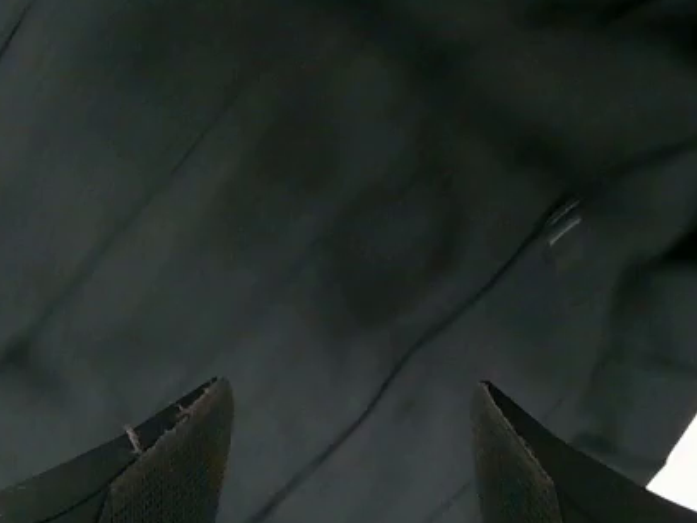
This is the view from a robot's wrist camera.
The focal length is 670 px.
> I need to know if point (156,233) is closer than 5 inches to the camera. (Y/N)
N
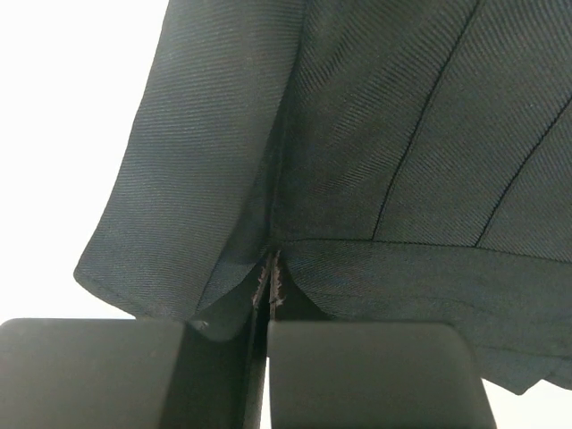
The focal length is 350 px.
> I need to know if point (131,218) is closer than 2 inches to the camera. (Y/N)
N
